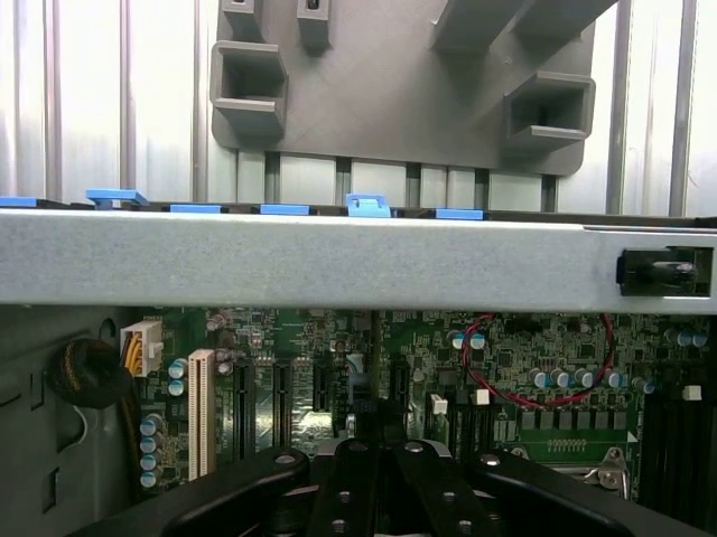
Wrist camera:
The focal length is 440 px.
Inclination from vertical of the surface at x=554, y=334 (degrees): 88
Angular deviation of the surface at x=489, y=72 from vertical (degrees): 89
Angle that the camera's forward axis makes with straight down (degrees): 4
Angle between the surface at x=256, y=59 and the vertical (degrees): 7
